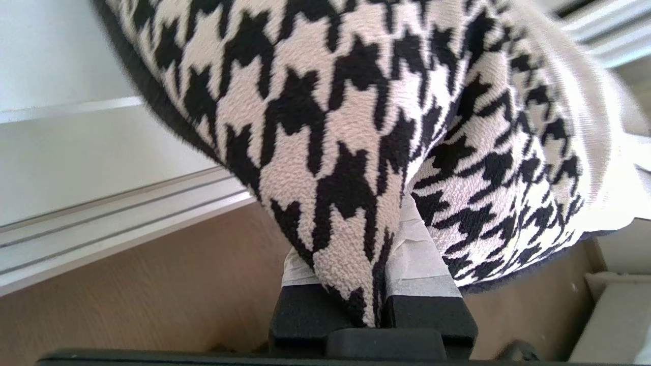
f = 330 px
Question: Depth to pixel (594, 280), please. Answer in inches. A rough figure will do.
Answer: approx. 74 in

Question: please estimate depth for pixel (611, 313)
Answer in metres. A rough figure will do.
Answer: approx. 1.63 m

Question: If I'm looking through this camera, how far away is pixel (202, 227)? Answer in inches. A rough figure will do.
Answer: approx. 31 in

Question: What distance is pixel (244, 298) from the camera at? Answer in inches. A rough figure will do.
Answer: approx. 32 in

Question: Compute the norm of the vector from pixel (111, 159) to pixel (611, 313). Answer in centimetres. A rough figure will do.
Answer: approx. 217 cm

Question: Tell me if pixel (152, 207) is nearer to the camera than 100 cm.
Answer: yes

